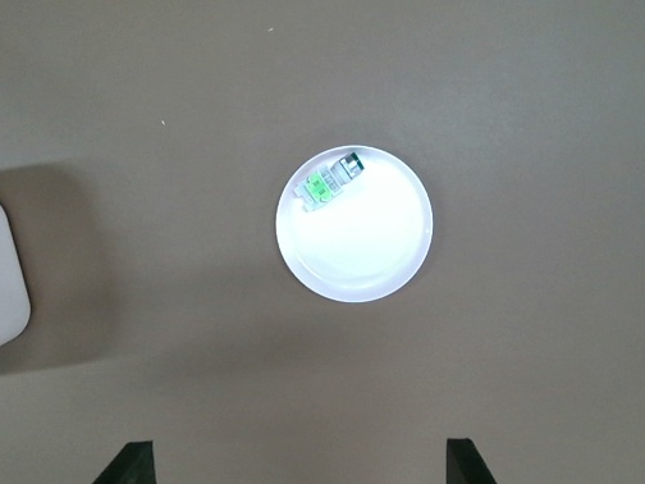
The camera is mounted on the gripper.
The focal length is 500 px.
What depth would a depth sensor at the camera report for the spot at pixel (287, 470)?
approx. 25.3 inches
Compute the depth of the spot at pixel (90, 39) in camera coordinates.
approx. 23.7 inches
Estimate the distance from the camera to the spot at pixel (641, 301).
approx. 23.1 inches
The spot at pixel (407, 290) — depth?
approx. 23.8 inches
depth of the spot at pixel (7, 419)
approx. 26.1 inches
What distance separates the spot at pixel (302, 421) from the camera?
approx. 24.9 inches
